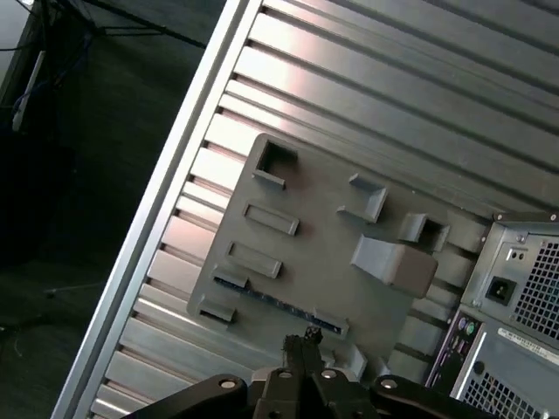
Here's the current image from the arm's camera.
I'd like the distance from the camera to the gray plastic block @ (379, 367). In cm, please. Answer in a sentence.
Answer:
The gray plastic block @ (379, 367) is at a depth of 34 centimeters.
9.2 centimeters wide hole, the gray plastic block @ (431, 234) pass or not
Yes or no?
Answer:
yes
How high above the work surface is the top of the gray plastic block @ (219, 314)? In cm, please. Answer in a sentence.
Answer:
Measured up from the work surface, the highest point of the gray plastic block @ (219, 314) is at 3 centimeters.
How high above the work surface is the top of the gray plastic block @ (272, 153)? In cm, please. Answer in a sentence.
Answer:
Measured up from the work surface, the highest point of the gray plastic block @ (272, 153) is at 5 centimeters.
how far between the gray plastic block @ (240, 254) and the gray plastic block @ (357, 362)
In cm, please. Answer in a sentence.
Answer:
The Euclidean distance from the gray plastic block @ (240, 254) to the gray plastic block @ (357, 362) measures 16 centimeters.
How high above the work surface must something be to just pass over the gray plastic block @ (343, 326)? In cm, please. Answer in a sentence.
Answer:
Measured up from the work surface, the highest point of the gray plastic block @ (343, 326) is at 3 centimeters.
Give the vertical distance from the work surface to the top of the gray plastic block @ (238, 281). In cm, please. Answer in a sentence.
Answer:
The top of the gray plastic block @ (238, 281) is 3 centimeters above the work surface.
